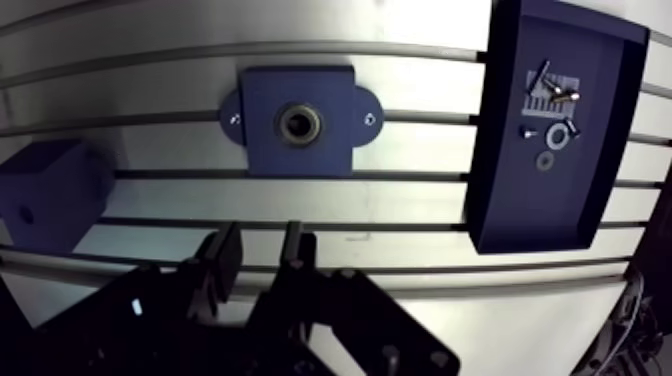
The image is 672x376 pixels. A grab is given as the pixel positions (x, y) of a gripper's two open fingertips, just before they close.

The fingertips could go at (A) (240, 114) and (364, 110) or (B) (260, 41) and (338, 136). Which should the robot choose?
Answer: A

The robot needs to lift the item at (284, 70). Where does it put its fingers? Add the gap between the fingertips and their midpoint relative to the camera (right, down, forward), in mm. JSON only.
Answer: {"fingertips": [[240, 115], [364, 117]], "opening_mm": 90, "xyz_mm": [-21, -59, 270]}

